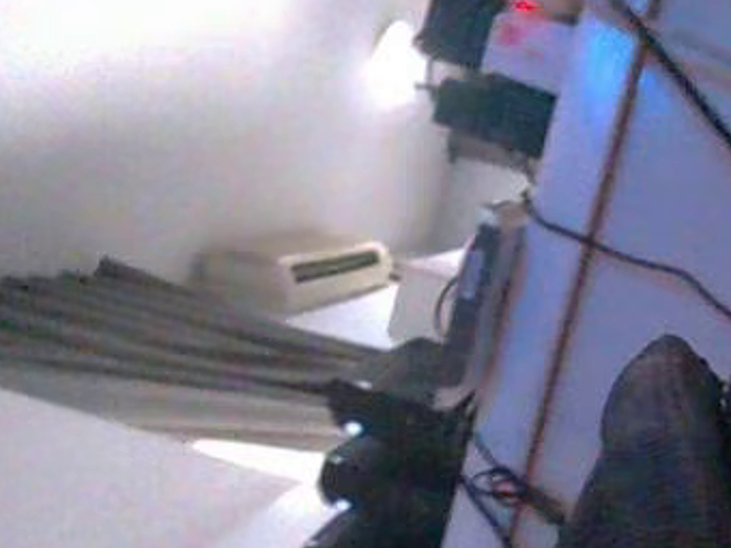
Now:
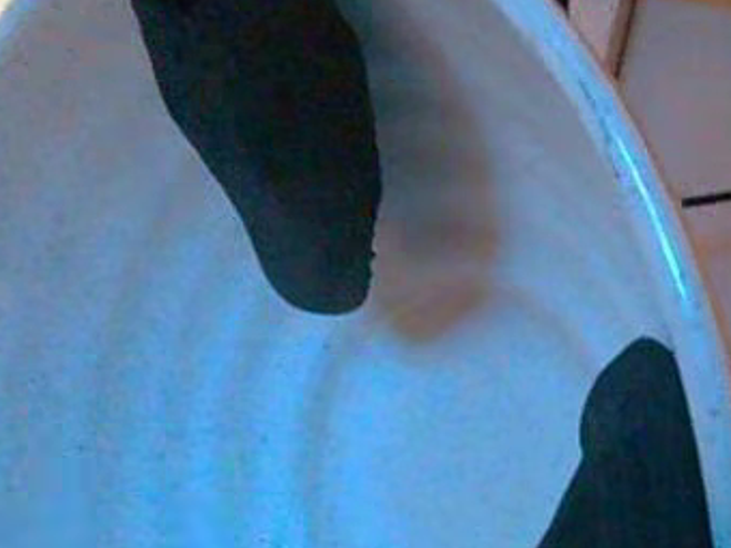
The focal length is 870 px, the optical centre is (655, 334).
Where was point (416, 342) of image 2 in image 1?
out of view
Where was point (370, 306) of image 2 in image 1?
out of view
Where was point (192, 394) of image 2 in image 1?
out of view
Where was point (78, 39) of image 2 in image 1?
out of view
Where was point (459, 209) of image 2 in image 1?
out of view
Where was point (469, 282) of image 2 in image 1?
out of view
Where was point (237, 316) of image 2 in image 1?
out of view
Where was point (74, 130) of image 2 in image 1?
out of view
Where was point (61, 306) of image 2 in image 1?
out of view
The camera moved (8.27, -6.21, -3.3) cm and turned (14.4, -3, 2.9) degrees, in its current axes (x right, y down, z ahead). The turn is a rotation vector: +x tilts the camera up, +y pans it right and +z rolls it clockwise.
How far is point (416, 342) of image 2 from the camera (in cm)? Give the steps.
In image 1: out of view, so can't triangulate
Depth ≈ 14.2 cm
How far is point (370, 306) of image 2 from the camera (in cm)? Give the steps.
In image 1: out of view, so can't triangulate
Depth ≈ 14.6 cm
